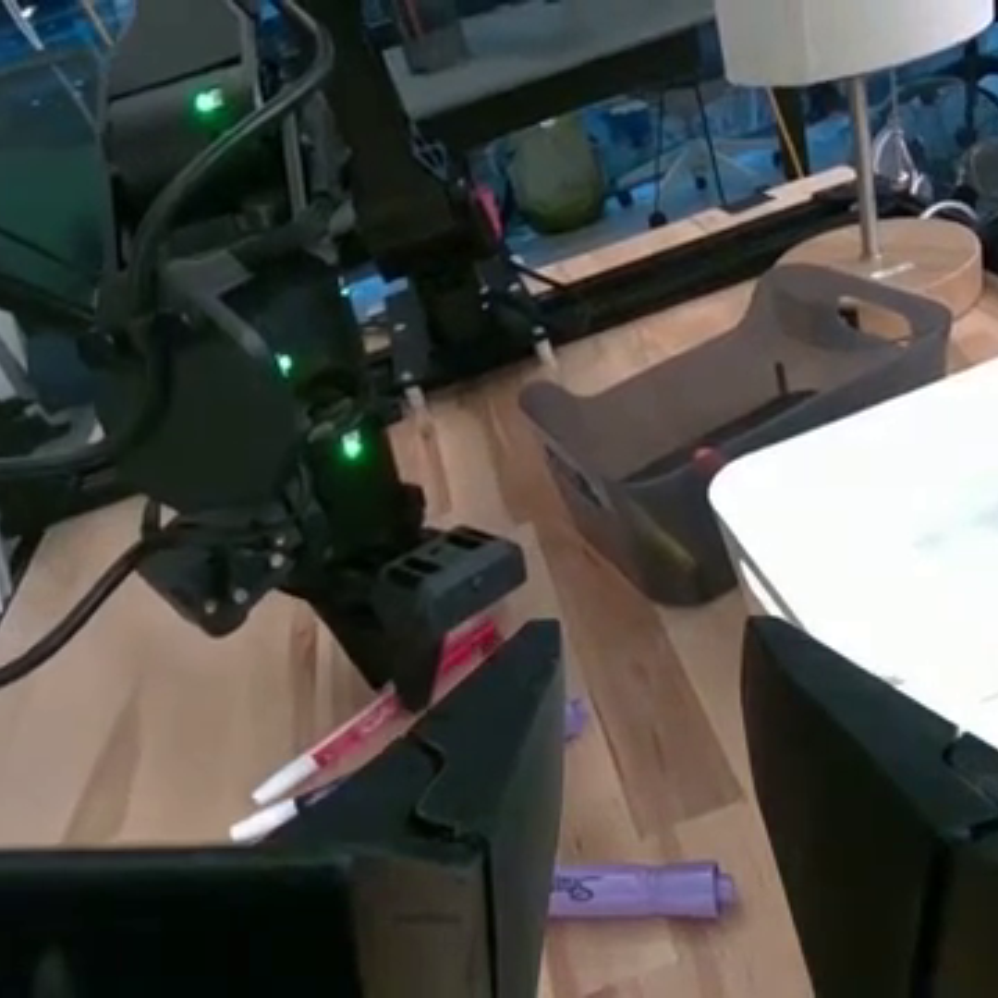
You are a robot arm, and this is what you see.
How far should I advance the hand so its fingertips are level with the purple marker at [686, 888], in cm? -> 14.2 centimeters
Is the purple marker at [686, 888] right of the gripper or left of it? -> Right
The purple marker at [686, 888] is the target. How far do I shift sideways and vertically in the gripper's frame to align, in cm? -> 2.6 centimeters right, 17.3 centimeters down
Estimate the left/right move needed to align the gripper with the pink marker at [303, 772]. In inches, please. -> 5.3 inches left
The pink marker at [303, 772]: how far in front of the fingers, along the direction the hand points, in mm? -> 241 millimeters
